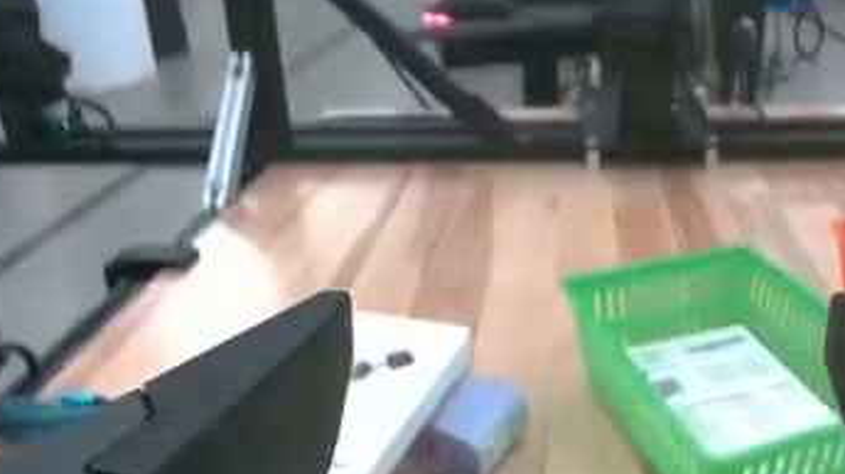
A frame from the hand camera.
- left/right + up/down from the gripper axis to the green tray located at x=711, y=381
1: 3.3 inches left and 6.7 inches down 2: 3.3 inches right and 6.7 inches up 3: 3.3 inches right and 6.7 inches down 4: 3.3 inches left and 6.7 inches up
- 3
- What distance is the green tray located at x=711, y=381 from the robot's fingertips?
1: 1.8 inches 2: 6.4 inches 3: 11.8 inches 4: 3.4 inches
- 3
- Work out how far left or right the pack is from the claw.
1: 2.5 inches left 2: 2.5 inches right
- 1
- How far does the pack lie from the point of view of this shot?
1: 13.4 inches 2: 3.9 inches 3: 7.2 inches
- 1
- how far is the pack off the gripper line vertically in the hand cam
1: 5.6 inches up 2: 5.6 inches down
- 2
